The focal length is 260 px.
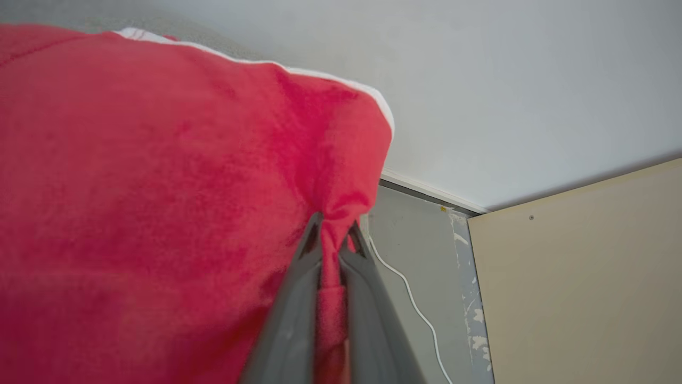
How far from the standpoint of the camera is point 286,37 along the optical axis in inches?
13.40

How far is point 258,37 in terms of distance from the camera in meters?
0.337

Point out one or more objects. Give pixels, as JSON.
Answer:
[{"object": "white cable", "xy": [411, 297]}, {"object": "red garment", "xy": [159, 187]}]

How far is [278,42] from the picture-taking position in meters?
0.344
